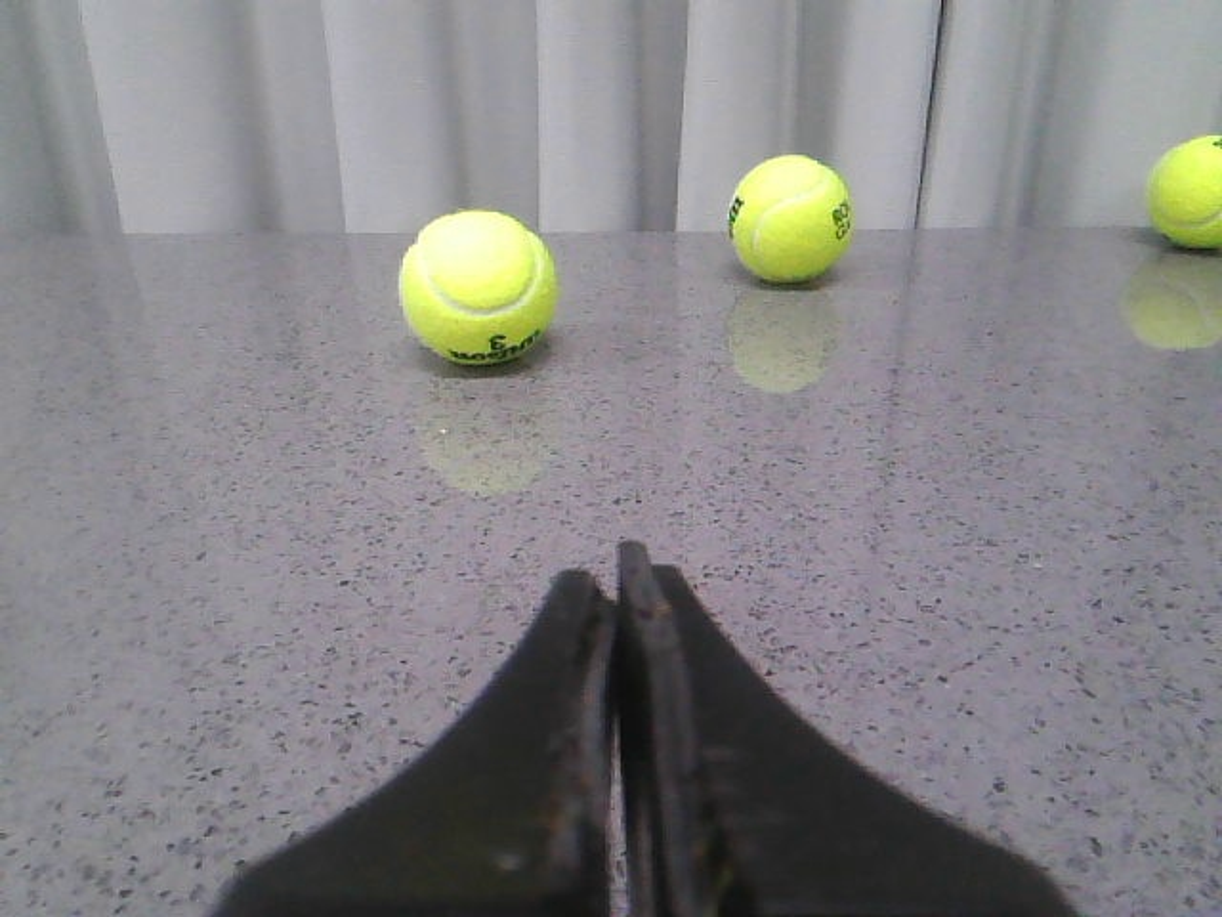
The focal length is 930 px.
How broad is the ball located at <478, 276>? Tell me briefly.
The ball located at <478, 276>: about 6.6 cm.
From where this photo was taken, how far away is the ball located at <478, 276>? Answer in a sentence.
That's 38.3 cm.
